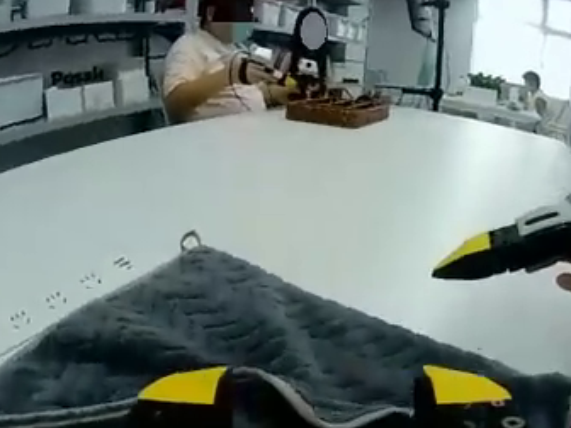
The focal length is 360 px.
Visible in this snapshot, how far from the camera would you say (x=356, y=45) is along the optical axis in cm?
431.3

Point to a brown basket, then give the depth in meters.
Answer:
(337, 109), 1.096 meters

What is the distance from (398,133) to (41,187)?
96.2 centimetres

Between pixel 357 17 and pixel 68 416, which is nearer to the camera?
pixel 68 416

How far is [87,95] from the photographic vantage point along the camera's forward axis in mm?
1920

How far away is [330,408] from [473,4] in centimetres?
596.2

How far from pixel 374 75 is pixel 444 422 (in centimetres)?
497.3

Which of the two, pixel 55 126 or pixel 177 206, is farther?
pixel 55 126

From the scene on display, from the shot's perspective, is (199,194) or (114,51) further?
(114,51)

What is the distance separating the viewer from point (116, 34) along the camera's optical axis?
2.275m

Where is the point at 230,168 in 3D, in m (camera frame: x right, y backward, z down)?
(-0.102, -0.649, -0.082)

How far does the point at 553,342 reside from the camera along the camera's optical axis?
228 mm

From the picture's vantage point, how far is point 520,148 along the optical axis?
100.6 cm

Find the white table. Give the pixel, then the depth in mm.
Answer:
[332,180], 597 mm

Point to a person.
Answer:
(216, 61)

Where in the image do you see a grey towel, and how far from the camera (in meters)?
(196, 318), 0.246 meters

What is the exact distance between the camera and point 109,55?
7.521 feet

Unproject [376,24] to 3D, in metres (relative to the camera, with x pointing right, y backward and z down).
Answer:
(1.294, -4.673, -2.828)

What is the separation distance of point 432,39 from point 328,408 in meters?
2.069

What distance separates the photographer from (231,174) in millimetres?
618

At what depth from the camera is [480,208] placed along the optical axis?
50.2 cm
